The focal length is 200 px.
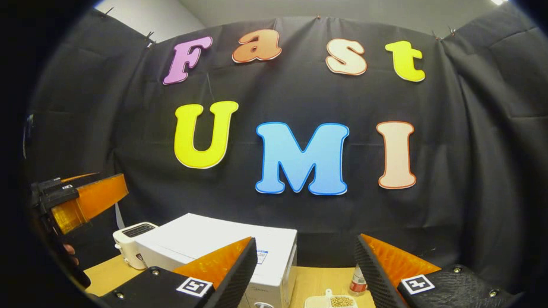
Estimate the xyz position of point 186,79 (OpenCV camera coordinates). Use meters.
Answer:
(-0.423, -0.394, 0.761)

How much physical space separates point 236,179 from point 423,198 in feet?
2.465

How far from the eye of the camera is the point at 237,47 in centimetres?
73.5

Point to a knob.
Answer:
(264,307)

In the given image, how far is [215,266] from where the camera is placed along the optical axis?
94 millimetres

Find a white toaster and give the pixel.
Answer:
(129,241)

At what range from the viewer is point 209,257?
4.09 inches

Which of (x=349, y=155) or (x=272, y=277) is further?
(x=349, y=155)

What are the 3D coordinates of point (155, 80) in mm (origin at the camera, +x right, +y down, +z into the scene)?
(-636, -431, 775)

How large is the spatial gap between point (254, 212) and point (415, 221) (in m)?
0.650

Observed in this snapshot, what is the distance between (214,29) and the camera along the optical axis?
0.751m

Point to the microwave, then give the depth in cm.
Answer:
(209, 235), 47.3 cm

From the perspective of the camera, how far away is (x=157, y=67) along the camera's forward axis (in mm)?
778

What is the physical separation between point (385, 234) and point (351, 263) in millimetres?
196

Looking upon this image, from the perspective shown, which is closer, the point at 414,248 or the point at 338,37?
the point at 414,248

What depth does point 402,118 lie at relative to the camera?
60.2cm

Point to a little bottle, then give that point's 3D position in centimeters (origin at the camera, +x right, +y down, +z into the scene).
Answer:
[358, 280], at (22.7, 41.8, 39.0)

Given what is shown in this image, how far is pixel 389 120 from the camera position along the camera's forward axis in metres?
0.615

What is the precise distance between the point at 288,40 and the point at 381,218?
3.015 feet

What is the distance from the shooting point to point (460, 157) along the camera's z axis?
49.0 centimetres

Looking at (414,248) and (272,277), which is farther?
(414,248)
